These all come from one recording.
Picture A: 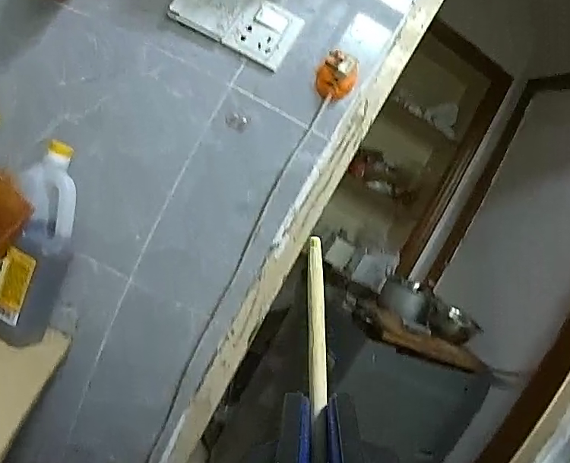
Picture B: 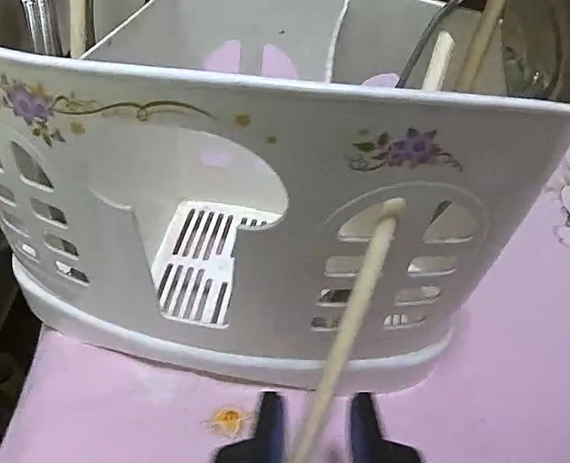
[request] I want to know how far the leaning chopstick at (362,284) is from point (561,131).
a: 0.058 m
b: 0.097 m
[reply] a
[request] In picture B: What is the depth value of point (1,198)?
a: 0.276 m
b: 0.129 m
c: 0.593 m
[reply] b
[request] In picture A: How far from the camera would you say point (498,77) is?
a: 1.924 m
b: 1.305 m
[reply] a
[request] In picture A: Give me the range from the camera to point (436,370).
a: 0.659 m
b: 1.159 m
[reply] b
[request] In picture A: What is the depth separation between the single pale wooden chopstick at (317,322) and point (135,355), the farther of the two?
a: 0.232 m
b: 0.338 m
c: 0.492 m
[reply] c
